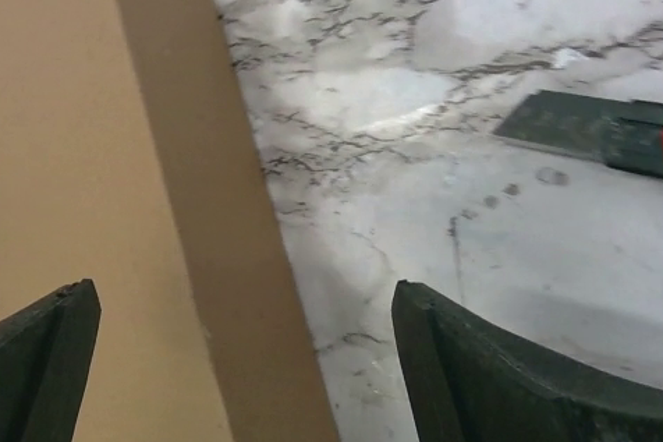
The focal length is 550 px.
**Gripper aimed at the box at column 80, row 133, within 1.2 inches?**
No.

**How much further along its pointing direction must the tool tip go to reach the level of the box? Report lengths in inches.**
3.3 inches.

